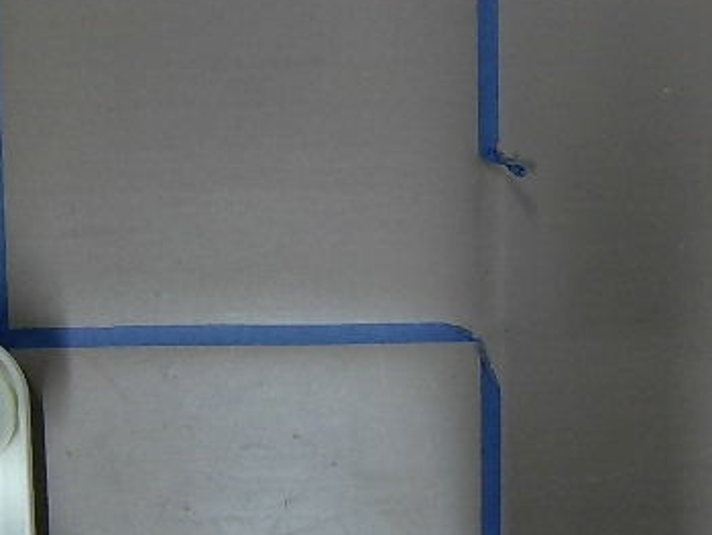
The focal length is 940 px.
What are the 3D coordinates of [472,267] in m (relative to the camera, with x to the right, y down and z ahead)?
(0.057, 0.000, 0.458)

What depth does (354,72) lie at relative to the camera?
1.517 feet

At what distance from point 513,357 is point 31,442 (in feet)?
0.796

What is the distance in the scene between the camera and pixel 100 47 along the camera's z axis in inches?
18.79

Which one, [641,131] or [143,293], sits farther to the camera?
[143,293]

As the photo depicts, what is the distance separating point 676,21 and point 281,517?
0.310 metres

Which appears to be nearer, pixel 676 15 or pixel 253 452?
pixel 676 15

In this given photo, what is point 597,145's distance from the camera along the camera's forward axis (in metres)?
0.449

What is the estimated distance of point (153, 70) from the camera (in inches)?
18.68

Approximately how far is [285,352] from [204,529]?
0.322ft

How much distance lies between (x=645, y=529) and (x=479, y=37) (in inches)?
10.06

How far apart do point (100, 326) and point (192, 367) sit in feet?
0.161

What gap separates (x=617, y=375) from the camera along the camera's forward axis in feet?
1.480

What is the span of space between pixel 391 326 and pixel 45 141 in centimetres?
19.0

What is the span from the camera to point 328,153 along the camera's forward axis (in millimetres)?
465

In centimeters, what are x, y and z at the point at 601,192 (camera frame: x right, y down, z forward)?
(11.9, -3.7, 44.9)

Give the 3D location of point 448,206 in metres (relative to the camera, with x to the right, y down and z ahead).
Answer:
(0.045, -0.030, 0.459)

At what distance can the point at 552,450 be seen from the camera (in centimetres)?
45.6

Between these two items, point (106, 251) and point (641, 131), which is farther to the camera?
point (106, 251)

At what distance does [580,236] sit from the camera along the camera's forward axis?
45.1cm

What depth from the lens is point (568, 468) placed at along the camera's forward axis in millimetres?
455
